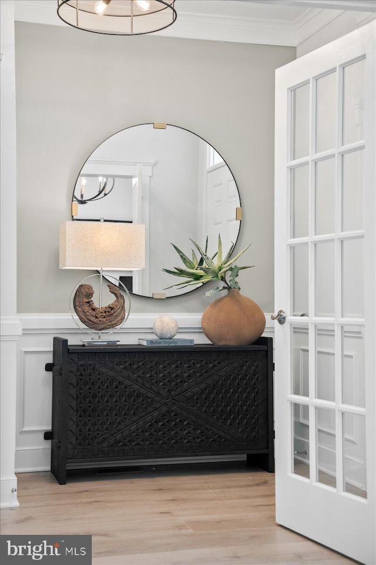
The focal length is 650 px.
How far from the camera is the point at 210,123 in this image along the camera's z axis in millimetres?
4273

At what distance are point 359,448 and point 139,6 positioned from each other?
1.91m

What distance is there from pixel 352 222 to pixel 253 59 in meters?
2.26

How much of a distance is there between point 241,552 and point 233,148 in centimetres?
265

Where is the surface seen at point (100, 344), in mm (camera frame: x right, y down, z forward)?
(-502, 355, 3715)

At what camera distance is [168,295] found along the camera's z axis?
4129 mm

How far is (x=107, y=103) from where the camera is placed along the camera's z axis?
409 centimetres

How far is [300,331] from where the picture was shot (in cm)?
275

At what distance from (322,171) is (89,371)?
5.62 feet

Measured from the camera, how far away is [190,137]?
421cm

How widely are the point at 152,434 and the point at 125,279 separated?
0.99m

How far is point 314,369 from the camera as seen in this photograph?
2660 millimetres

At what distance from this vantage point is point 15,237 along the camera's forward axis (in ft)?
10.5

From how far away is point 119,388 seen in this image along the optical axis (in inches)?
142

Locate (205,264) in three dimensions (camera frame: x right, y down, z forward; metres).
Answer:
(0.11, -0.12, 4.11)

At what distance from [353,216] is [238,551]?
139cm

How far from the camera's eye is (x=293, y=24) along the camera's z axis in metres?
4.36

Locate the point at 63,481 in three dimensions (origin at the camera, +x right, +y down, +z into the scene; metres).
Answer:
(-0.68, 1.09, 3.53)
